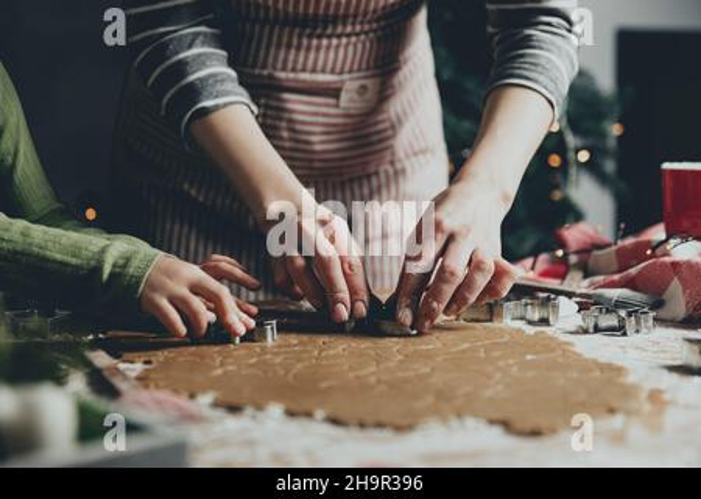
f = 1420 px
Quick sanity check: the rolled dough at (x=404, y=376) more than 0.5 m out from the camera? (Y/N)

Y

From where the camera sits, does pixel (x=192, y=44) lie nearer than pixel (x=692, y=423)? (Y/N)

N

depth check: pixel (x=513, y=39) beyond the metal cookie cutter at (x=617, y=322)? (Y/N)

Y

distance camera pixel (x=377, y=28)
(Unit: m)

1.48 m

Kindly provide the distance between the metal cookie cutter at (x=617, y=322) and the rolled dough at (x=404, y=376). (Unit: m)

0.25 m

